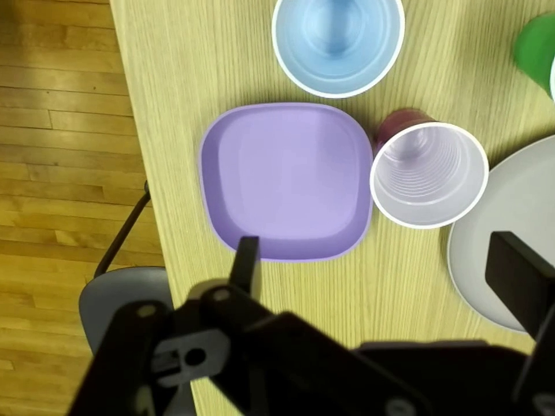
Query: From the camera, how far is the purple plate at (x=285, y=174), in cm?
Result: Roughly 47.4 cm
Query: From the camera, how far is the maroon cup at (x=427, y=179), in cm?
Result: Roughly 42.0 cm
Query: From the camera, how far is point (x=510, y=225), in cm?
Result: Roughly 46.1 cm
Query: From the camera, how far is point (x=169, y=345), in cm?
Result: Roughly 11.0 cm
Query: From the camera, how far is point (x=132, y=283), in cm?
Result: Roughly 99.7 cm
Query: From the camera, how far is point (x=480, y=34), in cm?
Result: Roughly 38.7 cm
